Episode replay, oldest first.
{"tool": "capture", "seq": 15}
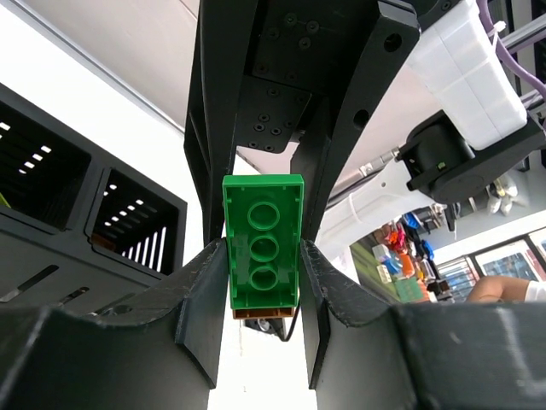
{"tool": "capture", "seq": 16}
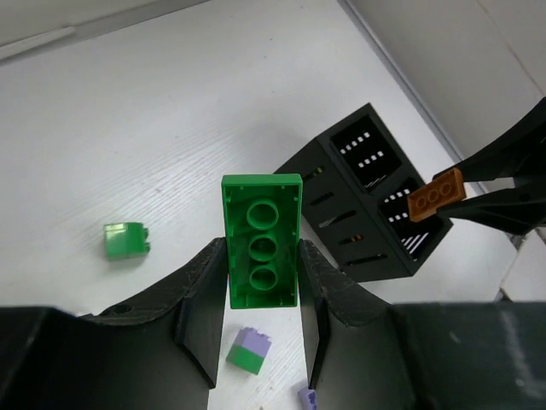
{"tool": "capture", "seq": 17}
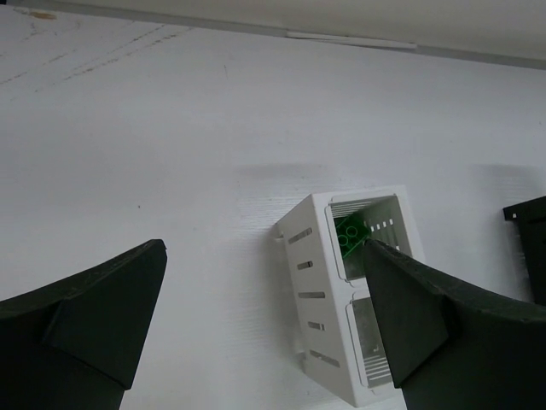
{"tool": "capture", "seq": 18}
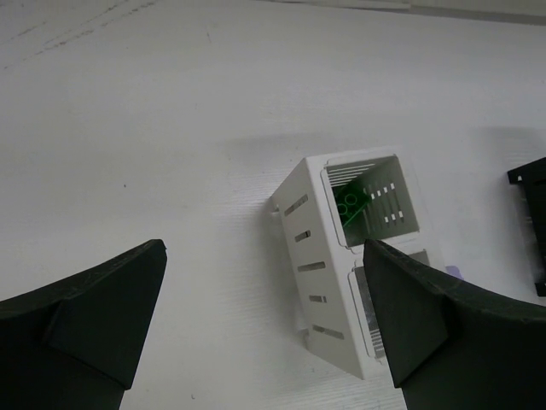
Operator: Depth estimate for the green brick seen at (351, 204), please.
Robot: ~36.8 cm
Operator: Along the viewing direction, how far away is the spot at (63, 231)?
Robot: ~35.3 cm
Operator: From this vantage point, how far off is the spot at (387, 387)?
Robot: ~39.2 cm
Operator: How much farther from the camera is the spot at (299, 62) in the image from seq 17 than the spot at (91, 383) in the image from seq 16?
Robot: 46.3 cm
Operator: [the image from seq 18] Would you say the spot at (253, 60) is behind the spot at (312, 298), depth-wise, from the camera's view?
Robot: Yep
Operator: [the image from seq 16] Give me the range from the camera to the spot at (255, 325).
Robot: ~41.2 cm
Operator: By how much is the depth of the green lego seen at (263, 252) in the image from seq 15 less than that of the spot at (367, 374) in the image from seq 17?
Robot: 17.2 cm
